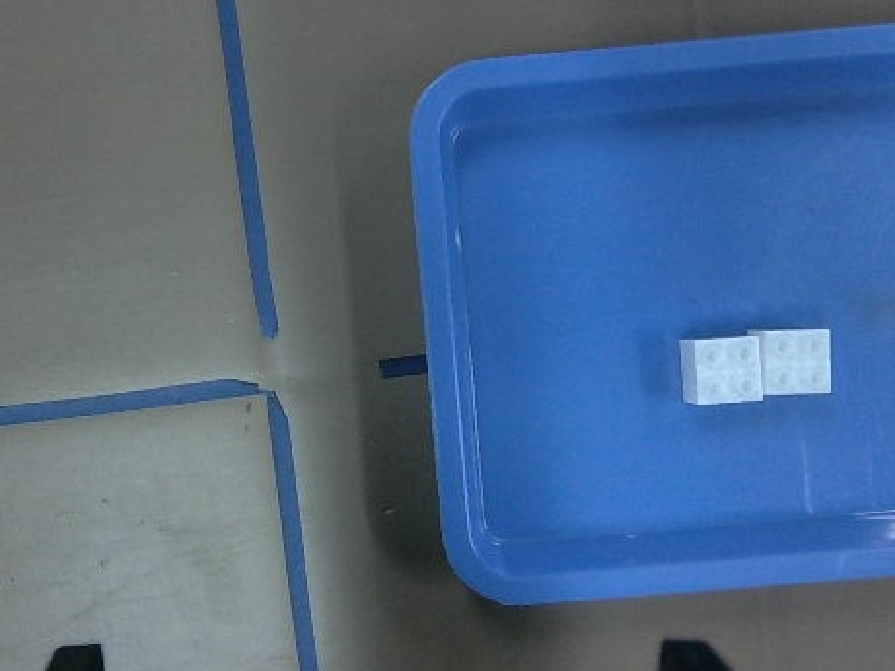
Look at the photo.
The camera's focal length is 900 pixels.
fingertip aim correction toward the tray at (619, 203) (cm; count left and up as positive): -14, +9
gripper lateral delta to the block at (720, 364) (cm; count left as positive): -19
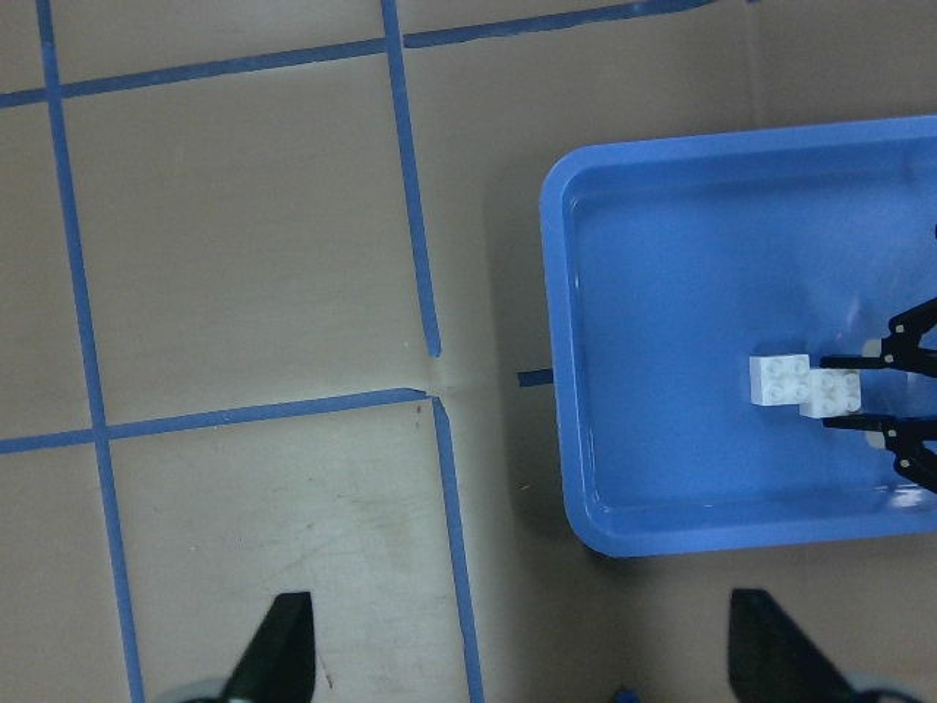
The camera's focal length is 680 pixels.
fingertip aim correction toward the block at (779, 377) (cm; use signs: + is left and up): -19, +1
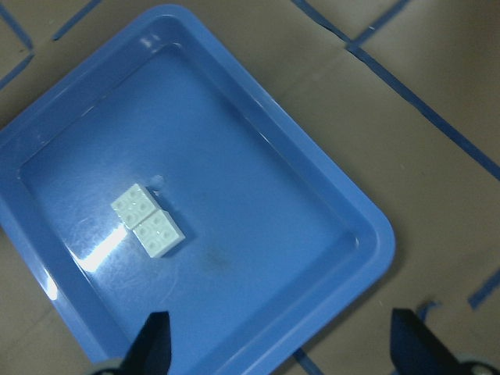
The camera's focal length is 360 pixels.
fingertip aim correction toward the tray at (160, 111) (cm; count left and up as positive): +11, +12
